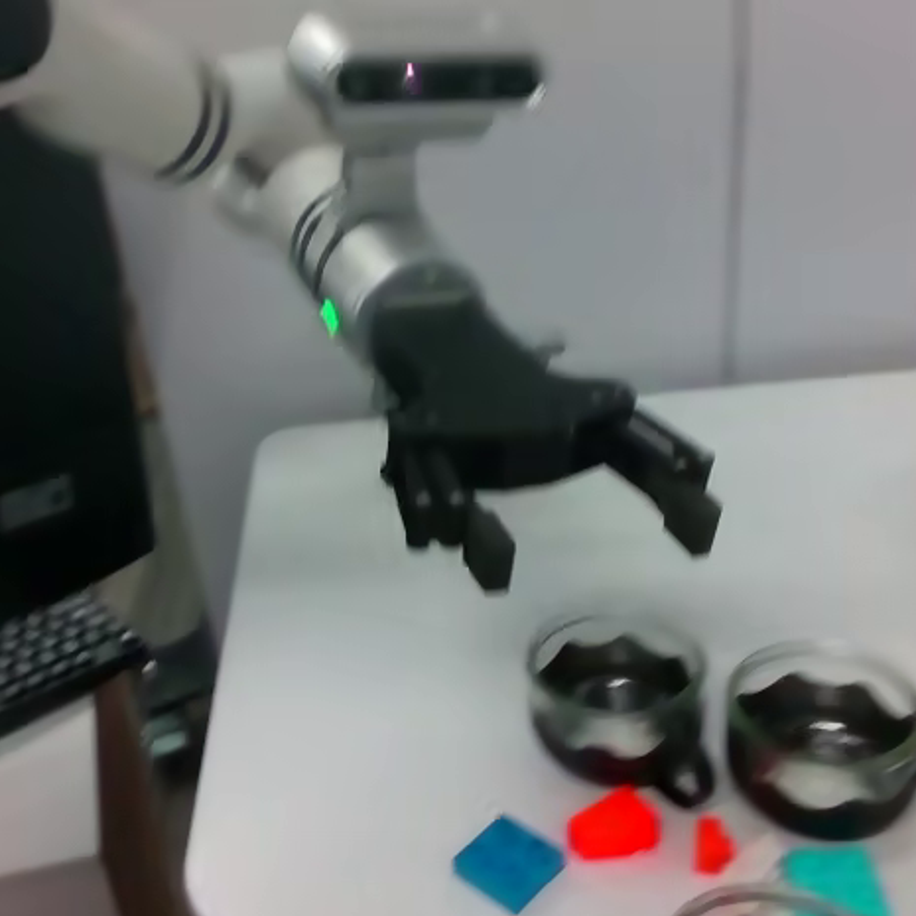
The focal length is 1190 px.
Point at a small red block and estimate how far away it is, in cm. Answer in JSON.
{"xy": [617, 826], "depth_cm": 47.6}
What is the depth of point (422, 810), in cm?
51.1
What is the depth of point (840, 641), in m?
0.579
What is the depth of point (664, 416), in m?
0.789
